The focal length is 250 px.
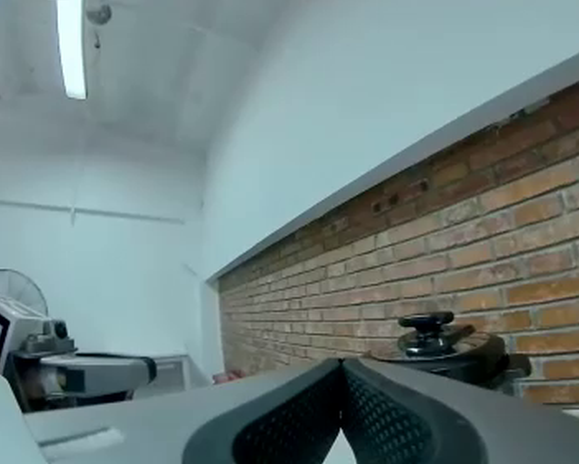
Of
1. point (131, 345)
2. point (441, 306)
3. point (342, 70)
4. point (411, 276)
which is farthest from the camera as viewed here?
point (131, 345)

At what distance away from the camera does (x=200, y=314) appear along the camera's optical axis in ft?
8.530

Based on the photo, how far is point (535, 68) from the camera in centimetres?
27.7

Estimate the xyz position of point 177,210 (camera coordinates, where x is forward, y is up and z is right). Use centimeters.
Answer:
(287.8, 25.1, -131.9)

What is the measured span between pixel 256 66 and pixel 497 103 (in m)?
1.963

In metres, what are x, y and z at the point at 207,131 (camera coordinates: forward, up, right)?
(2.963, 1.227, -1.039)

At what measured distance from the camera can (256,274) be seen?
68.39 inches

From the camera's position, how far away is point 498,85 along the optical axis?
347 millimetres

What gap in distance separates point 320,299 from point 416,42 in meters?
1.001

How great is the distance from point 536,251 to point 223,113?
9.726ft

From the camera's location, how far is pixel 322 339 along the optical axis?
1015 millimetres

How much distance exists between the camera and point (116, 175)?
8.708ft

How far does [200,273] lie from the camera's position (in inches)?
108.87

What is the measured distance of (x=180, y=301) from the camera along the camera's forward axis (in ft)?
8.503

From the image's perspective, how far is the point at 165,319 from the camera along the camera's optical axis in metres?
2.468

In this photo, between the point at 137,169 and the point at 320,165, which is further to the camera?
the point at 137,169

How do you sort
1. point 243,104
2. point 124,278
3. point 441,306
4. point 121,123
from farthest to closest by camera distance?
point 121,123 → point 124,278 → point 243,104 → point 441,306

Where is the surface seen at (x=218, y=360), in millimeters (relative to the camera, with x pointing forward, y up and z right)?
(2489, -1356, -795)

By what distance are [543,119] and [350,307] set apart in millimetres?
833

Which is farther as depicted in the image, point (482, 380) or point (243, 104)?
point (243, 104)

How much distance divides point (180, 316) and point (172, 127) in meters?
2.168

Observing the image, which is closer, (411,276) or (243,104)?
(411,276)

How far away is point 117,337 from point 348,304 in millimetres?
2469
